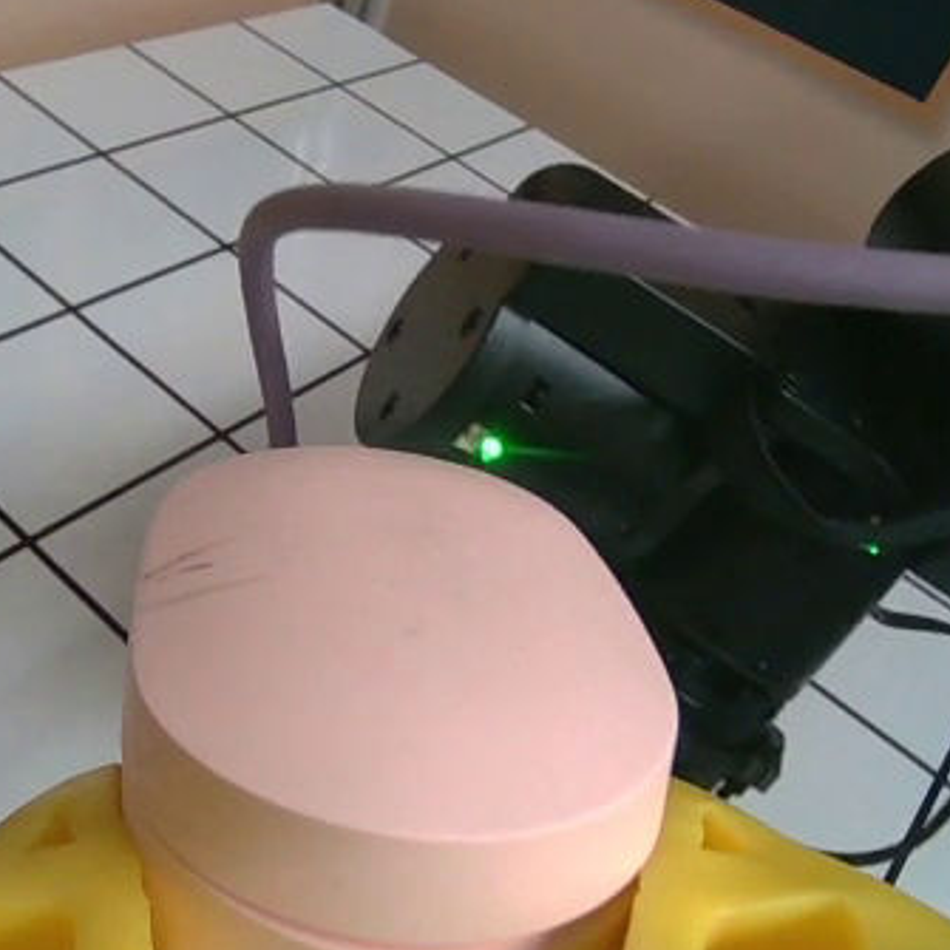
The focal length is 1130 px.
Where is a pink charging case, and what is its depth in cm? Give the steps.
Pixel: (401, 713)
Endpoints: (124, 742), (665, 796)
Apparent span = √((665 - 124)² + (796 - 742)²) = 544 px
Actual span ≈ 3.6 cm
Depth = focal length × actual span / apparent span = 1130 × 3.6 / 544 = 7.5 cm
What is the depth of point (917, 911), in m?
0.069
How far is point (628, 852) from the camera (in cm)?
7.2
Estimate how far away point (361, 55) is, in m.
0.787
